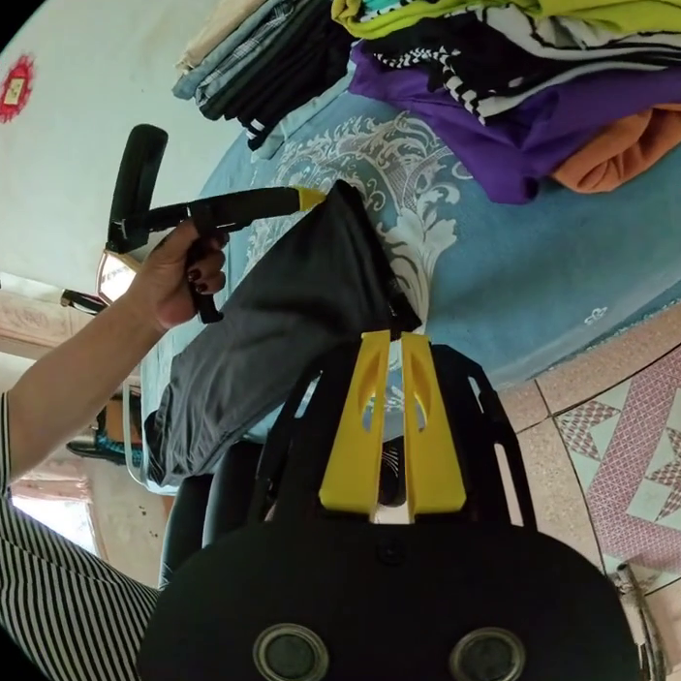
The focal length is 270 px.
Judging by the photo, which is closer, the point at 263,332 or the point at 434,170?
the point at 434,170

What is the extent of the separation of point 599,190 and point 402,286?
203 millimetres

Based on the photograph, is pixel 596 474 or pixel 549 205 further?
pixel 596 474

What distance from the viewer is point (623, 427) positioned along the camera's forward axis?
1.611 feet

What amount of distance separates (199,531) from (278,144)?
1.021 metres

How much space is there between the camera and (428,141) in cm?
28.4

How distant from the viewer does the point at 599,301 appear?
0.182 m

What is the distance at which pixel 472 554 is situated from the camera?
40mm

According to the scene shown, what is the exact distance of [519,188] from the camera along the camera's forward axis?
0.517 ft

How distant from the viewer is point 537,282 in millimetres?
199

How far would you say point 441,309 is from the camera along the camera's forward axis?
248 millimetres

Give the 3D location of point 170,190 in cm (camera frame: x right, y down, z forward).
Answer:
(-85.3, -70.7, 109.5)

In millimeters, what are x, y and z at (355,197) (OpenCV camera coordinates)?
(14, -194, 343)

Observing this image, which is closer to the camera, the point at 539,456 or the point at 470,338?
the point at 470,338

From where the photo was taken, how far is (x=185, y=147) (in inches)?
36.61

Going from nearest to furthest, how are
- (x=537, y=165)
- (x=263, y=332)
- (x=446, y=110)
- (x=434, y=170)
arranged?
1. (x=537, y=165)
2. (x=446, y=110)
3. (x=434, y=170)
4. (x=263, y=332)

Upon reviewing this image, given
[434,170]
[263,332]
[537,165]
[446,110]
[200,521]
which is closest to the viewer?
[537,165]

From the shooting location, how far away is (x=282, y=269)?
40.3 centimetres

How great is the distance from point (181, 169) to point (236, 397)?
1175 millimetres

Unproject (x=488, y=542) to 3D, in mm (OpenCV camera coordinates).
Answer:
(28, 42, 41)

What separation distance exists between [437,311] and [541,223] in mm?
130

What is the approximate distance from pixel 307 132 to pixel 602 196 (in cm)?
61.1

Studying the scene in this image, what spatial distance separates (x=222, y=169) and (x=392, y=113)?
0.933 m
